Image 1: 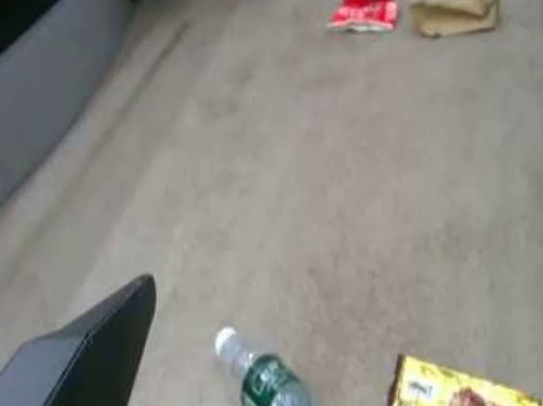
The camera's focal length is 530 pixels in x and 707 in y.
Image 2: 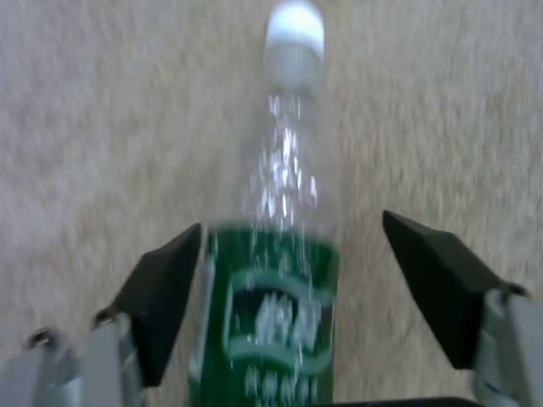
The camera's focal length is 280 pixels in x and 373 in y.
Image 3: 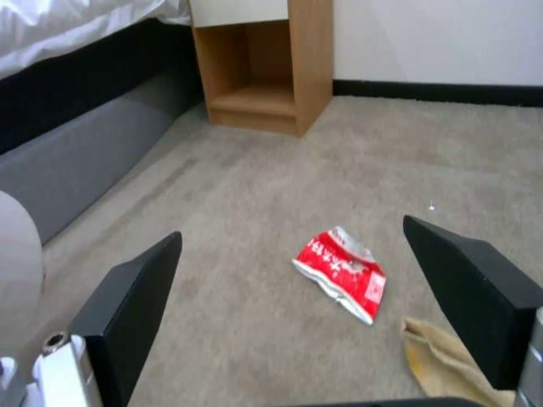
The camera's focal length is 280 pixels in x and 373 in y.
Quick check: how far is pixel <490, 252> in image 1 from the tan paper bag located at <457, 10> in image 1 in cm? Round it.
I get 53 centimeters.
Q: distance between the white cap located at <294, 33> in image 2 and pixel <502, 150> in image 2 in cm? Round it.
Close to 15 centimeters.
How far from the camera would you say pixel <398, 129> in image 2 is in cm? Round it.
18 centimeters, roughly.
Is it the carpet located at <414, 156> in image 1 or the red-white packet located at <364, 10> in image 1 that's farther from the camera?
The red-white packet is farther.
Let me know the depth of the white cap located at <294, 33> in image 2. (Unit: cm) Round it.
It's about 14 centimeters away.
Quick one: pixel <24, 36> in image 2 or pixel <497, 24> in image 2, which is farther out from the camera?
Pixel <497, 24> in image 2 is further away.
